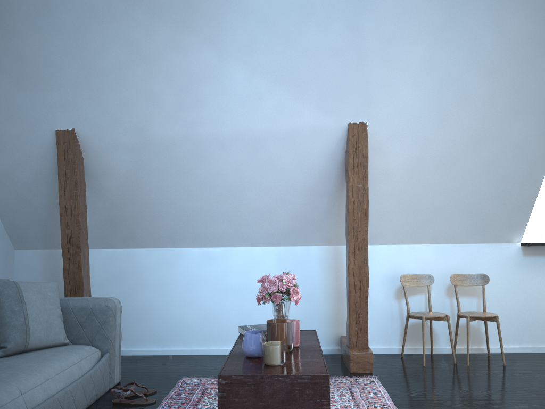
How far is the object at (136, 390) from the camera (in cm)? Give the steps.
Endpoints: (119, 392), (156, 389)
Physical size ≈ 24.3 cm
Size in pixels = √((156 - 119)² + (392 - 389)²) = 37 px
Focal length ≈ 470 px
Distance = focal length × physical size / size in pixels = 470 × 24.3 / 37 = 308.7 cm
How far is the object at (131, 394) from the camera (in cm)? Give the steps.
Endpoints: (113, 400), (155, 402)
Physical size ≈ 26.4 cm
Size in pixels = √((155 - 113)² + (402 - 400)²) = 42 px
Distance = focal length × physical size / size in pixels = 470 × 26.4 / 42 = 295.4 cm
